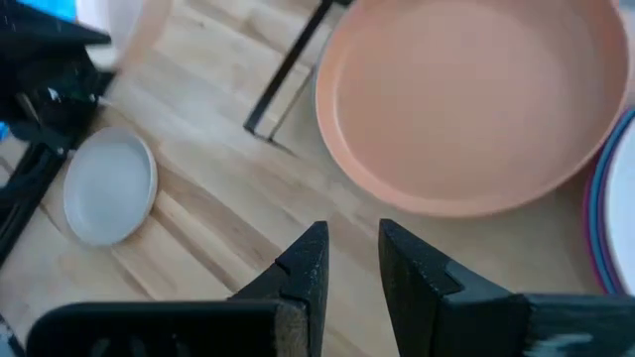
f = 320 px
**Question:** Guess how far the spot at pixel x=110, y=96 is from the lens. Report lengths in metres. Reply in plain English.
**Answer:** The spot at pixel x=110, y=96 lies at roughly 0.557m from the camera.

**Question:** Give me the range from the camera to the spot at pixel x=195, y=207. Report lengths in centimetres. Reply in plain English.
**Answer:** In this image, the depth of the spot at pixel x=195, y=207 is roughly 46.8cm.

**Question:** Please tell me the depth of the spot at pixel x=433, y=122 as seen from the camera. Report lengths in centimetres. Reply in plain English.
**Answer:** The spot at pixel x=433, y=122 appears at a camera distance of 23.6cm.

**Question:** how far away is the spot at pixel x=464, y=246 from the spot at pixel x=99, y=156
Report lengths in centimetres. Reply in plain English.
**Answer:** The distance of the spot at pixel x=99, y=156 from the spot at pixel x=464, y=246 is about 57.8cm.

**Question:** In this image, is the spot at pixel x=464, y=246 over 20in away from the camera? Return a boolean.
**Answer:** False

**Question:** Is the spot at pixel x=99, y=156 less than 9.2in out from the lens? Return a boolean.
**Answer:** False

